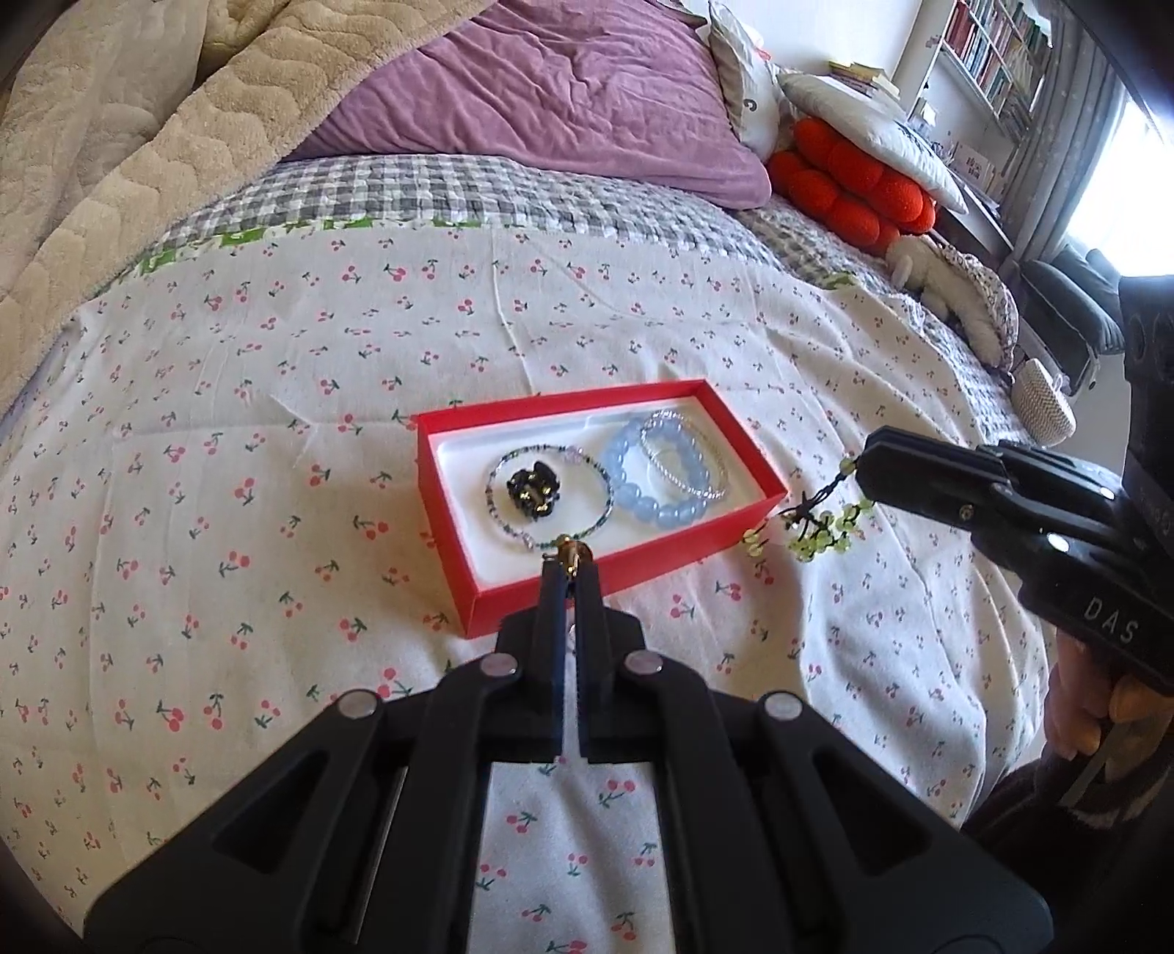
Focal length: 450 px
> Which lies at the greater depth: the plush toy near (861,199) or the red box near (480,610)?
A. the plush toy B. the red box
A. the plush toy
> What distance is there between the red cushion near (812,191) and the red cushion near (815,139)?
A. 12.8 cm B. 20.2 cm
A. 12.8 cm
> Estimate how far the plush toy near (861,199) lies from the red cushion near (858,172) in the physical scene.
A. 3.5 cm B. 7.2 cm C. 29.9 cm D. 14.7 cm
B. 7.2 cm
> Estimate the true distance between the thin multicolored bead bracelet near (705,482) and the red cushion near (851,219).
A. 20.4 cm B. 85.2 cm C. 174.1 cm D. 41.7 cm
B. 85.2 cm
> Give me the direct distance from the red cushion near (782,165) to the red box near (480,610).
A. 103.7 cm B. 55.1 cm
A. 103.7 cm
